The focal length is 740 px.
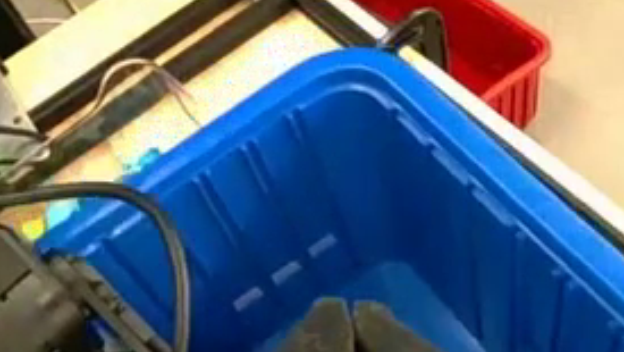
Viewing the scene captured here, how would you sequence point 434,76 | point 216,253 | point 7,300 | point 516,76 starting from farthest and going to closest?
point 516,76, point 434,76, point 216,253, point 7,300

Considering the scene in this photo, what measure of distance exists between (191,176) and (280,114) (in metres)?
0.059

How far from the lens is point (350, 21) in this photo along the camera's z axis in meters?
0.694

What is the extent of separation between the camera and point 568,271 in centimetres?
32.2

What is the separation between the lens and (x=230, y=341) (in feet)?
1.624

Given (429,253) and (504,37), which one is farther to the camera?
(504,37)

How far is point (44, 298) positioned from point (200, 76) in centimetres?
44.3

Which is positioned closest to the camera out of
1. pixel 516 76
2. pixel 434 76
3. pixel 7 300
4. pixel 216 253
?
pixel 7 300

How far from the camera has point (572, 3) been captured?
1.704 m

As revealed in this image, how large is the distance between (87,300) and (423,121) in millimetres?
187

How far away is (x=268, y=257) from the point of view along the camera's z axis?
0.465 metres

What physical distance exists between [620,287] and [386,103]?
0.153 metres

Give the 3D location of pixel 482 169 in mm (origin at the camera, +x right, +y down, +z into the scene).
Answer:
(80, -3, 348)

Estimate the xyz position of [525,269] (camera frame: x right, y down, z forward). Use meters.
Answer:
(0.103, 0.045, 0.358)

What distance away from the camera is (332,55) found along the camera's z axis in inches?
16.00

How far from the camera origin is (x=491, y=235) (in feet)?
1.214

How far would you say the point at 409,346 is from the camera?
87mm

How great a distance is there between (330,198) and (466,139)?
0.407 ft

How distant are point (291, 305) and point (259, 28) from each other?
32.7 cm

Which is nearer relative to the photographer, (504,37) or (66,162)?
(66,162)

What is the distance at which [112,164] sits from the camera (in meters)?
0.680

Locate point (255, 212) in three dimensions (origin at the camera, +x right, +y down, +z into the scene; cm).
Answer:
(-3.4, 2.2, 43.4)

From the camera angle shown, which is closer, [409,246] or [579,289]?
[579,289]
